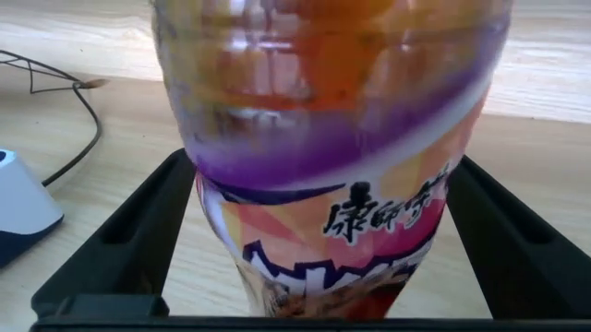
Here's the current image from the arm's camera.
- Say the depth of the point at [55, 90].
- 19.9 in from the camera.
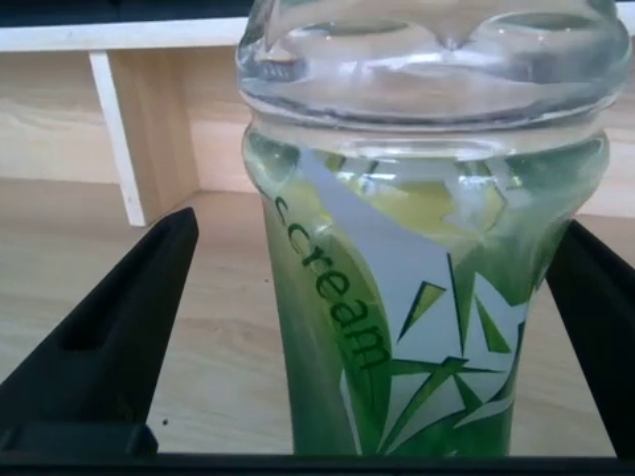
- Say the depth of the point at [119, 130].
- 15.3 in from the camera.
